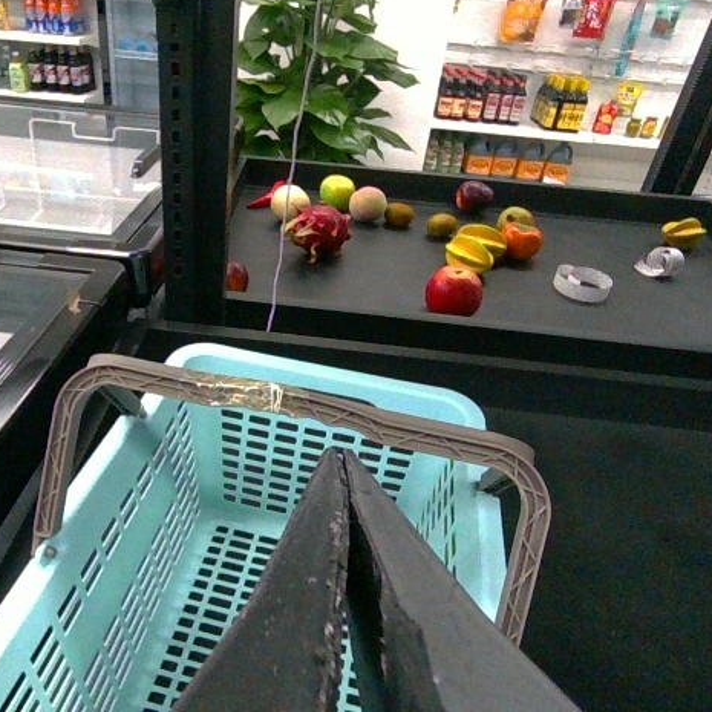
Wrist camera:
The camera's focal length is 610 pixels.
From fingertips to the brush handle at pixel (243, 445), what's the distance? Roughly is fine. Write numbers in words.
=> Not found.
